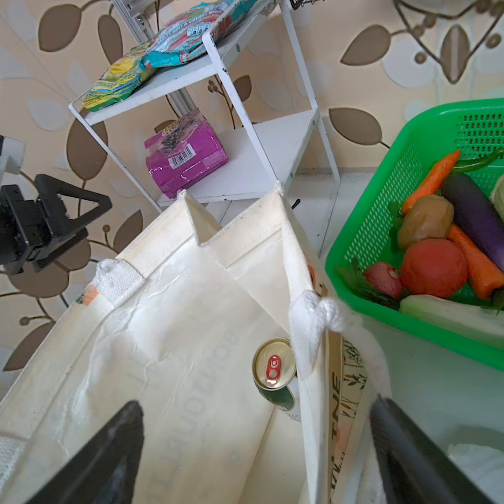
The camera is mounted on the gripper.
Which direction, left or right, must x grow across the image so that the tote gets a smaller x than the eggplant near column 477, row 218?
Right

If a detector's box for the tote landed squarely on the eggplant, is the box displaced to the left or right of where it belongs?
Right

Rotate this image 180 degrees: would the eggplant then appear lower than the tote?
Yes

